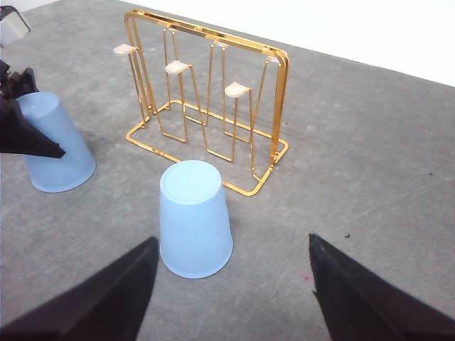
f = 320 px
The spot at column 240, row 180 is 0.0cm above the table.
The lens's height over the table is 32.3cm.
